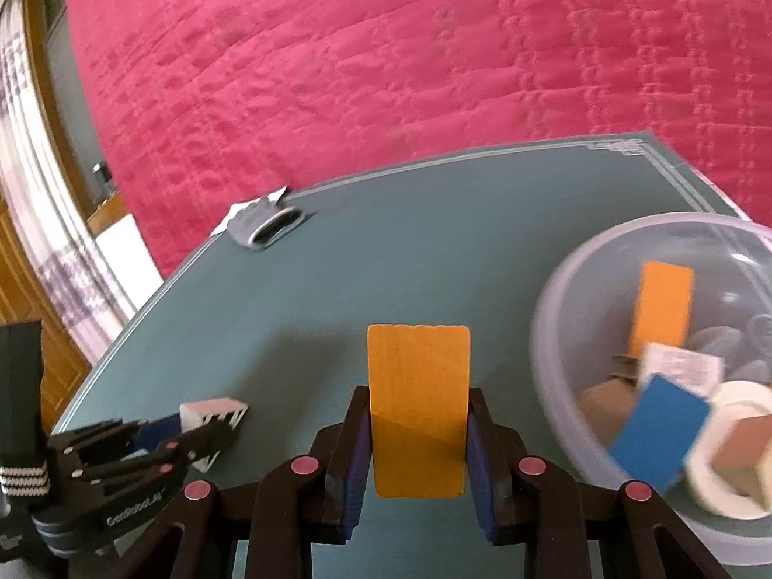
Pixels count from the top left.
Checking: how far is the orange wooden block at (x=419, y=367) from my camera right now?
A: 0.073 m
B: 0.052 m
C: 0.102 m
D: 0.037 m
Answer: C
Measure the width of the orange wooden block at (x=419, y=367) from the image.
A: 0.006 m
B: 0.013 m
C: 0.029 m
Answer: C
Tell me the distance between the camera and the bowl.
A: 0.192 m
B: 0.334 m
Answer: A
